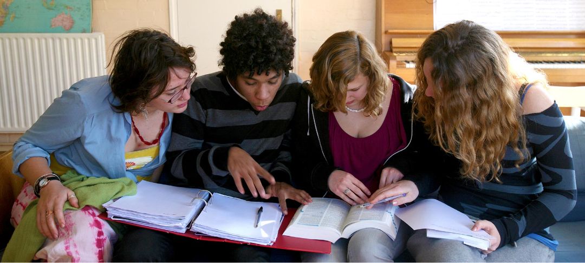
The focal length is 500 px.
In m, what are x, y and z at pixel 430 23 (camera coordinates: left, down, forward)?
(-0.99, -0.78, 3.62)

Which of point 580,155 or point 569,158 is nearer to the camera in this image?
point 569,158

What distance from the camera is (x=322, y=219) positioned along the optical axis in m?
1.47

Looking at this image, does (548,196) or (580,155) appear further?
(580,155)

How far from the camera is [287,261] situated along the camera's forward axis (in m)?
1.53

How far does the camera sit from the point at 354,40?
1600mm

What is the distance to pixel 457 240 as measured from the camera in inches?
53.9

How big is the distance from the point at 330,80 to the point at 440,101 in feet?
1.11

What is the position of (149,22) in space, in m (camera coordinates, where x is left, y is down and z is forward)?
(1.08, -0.83, 3.83)

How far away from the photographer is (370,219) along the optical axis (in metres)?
1.42

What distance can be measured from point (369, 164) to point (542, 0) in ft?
9.09

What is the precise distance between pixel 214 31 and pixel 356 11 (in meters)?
1.09

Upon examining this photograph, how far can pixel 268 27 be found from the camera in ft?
5.05

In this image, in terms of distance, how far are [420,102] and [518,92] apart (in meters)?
0.28

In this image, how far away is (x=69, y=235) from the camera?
4.56 feet

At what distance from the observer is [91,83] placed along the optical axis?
1634mm

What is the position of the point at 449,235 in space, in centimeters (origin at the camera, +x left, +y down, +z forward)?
(-43, 28, 137)

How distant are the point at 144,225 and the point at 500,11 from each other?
322cm

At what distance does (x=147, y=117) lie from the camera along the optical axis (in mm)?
1671

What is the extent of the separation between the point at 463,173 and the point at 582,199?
697 millimetres

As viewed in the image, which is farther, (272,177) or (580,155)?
(580,155)
